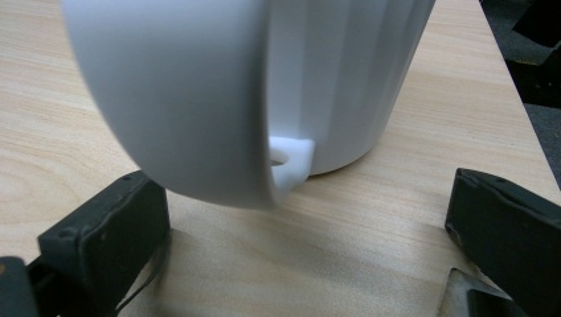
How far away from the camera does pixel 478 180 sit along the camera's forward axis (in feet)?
0.24

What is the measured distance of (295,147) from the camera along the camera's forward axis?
87 millimetres

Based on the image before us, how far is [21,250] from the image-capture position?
9.3 centimetres

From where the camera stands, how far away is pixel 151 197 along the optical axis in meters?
0.07

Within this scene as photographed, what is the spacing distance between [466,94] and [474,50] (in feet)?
0.17

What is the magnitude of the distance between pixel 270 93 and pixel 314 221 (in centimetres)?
4.8

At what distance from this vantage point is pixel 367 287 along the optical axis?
0.283ft

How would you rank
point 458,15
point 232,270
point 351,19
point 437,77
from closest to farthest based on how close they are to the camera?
point 351,19 → point 232,270 → point 437,77 → point 458,15

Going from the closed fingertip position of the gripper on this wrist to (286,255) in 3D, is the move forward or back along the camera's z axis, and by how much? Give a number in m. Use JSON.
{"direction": "back", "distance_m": 0.019}

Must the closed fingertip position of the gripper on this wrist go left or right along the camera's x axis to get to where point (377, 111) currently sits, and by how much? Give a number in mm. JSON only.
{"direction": "right", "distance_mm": 23}

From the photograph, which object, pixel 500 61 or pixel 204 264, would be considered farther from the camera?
pixel 500 61

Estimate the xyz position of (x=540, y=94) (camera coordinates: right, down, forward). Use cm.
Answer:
(106.2, -26.1, 116.5)

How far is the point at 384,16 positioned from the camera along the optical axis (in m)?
0.06

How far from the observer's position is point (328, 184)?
0.11 metres

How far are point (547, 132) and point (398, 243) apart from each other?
1330 millimetres

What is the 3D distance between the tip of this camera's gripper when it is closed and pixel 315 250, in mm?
30

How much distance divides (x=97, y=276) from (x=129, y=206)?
0.02m

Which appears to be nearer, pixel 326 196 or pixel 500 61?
pixel 326 196

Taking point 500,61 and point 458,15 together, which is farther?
point 458,15

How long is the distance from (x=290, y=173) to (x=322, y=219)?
0.03 meters

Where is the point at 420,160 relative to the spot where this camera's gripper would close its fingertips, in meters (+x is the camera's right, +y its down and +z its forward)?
(0.049, -0.006, 0.006)

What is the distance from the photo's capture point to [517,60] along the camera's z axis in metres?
1.36

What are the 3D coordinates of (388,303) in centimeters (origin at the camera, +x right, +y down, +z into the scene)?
(3.2, 4.2, 8.3)

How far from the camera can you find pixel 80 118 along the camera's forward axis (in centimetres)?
13.6

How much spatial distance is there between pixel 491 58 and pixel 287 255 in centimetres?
17.2

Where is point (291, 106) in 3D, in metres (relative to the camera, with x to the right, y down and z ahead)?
(0.003, -0.015, 0.082)

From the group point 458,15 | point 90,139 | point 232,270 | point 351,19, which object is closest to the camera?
point 351,19
